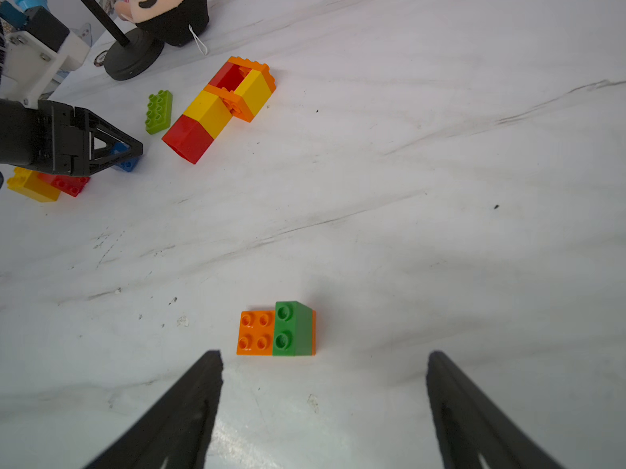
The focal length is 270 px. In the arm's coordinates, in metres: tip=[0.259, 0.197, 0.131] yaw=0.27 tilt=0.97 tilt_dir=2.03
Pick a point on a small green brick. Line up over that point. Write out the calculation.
Small green brick: at (160, 101)
Where the gripper would land: (366, 372)
Error right in the image ≈ -0.267 m
Error up in the image ≈ 0.311 m
Image right, in the arm's axes = (cos(yaw), sin(yaw)) = (cos(0.27), sin(0.27)) = (0.964, 0.267)
Image up, in the arm's axes = (-sin(yaw), cos(yaw)) = (-0.267, 0.964)
Move = error right * image right + error up * image up = -0.267 * (0.964, 0.267) + 0.311 * (-0.267, 0.964) = (-0.340, 0.229) m
Goal = tip + move = (0.259, 0.197) + (-0.340, 0.229) = (-0.081, 0.426) m
Distance to move = sqrt((-0.340)^2 + 0.229^2) = 0.410 m
Already lined up (within 0.02 m)? 0.410 >= 0.02, so no
